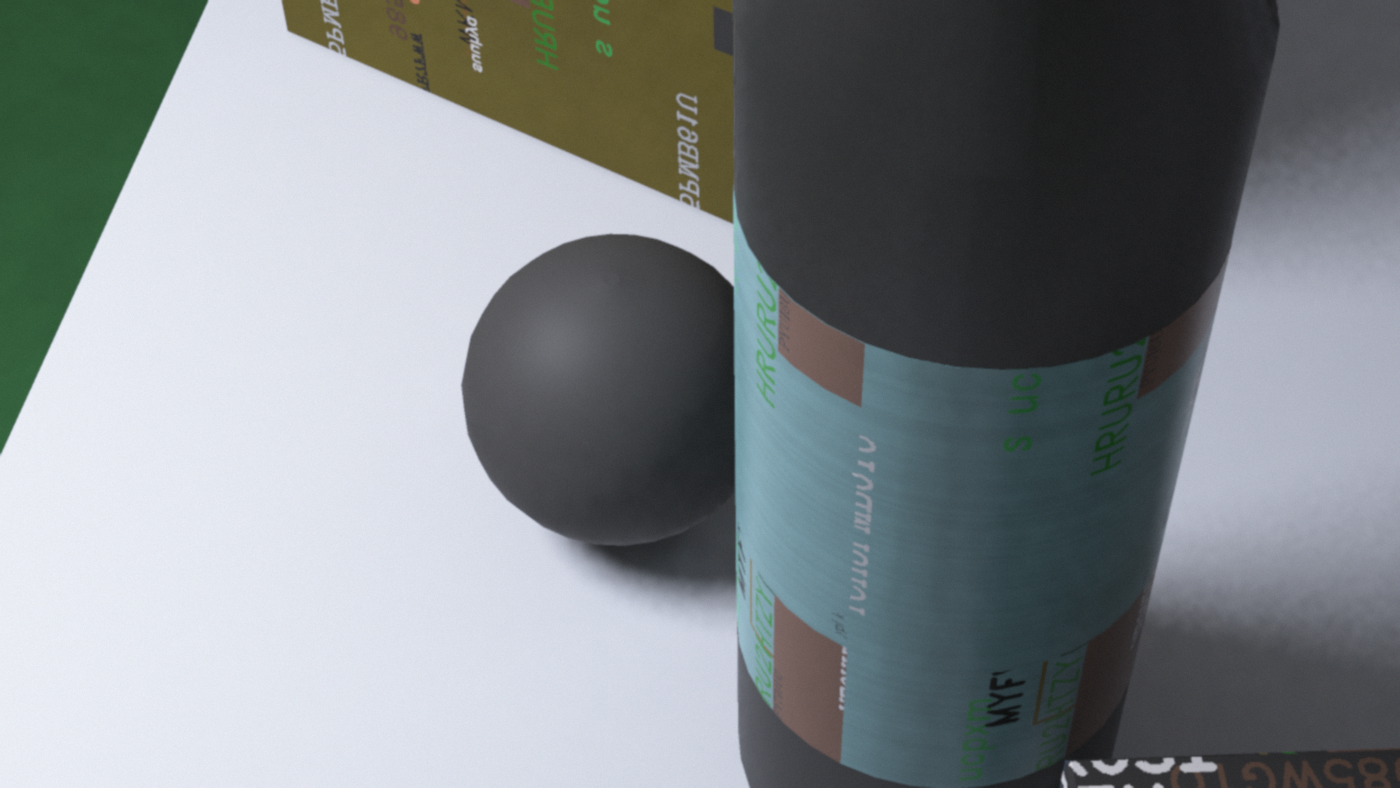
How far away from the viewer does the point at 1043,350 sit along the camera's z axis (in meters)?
0.296

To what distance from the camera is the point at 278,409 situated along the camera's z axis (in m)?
0.498

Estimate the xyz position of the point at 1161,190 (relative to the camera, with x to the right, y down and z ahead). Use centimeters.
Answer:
(6.1, -2.7, 27.9)

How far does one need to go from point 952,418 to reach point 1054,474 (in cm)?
2.1

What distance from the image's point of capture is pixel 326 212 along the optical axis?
543 millimetres

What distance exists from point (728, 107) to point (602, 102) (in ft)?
0.134

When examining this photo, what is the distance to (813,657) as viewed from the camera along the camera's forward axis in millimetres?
365

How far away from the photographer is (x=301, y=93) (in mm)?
576

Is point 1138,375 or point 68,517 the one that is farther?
point 68,517

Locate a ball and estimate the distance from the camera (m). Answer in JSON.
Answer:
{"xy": [607, 389], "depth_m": 0.421}

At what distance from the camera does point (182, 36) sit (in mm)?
1674

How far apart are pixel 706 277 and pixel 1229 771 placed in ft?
0.514

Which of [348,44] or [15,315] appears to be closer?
[348,44]

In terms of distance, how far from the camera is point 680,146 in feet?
1.734

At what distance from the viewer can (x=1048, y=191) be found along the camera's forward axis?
0.273 metres

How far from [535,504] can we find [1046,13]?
0.204m

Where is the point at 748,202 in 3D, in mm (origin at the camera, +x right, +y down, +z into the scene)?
(7, -28, 309)

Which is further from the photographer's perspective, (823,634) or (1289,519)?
(1289,519)
